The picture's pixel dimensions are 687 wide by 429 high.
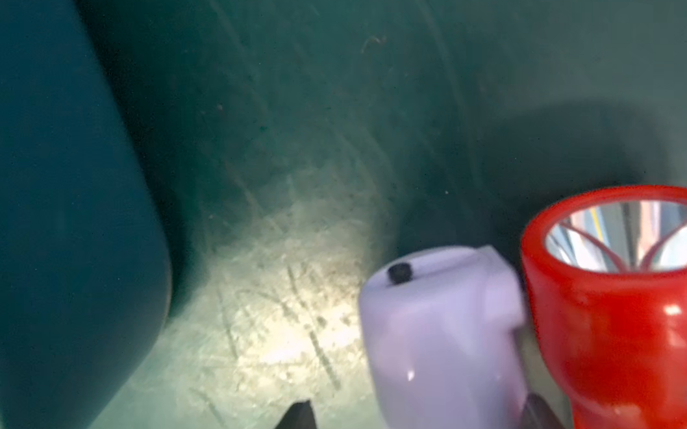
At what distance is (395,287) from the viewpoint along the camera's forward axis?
104 mm

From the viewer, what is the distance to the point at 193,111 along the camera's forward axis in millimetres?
127

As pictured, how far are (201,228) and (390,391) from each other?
0.070m

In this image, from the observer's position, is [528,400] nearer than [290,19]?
Yes

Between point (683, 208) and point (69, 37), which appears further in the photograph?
point (69, 37)

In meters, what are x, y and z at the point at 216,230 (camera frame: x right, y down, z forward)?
(-0.036, 0.004, 0.135)

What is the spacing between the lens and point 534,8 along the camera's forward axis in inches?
3.98

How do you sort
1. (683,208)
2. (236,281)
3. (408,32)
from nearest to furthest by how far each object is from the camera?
1. (683,208)
2. (408,32)
3. (236,281)

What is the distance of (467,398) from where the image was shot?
0.326 feet

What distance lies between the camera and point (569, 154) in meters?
0.108

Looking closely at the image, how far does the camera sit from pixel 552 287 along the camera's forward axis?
85 mm

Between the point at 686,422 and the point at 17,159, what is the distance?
5.32 inches

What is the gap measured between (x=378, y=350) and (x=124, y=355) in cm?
6.0

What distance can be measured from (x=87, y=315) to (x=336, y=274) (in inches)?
2.33

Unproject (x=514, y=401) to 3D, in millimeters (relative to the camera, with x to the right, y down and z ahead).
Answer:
(41, 41, 101)

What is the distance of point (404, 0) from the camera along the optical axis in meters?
0.107

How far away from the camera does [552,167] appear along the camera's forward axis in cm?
11.0

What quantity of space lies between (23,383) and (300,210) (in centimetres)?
6.6

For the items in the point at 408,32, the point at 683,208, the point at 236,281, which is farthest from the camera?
the point at 236,281

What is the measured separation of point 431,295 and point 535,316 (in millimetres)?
24

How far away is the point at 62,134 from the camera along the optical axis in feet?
0.337

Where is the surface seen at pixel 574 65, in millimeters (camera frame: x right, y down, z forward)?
(59, -35, 102)

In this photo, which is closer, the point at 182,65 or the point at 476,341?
the point at 476,341
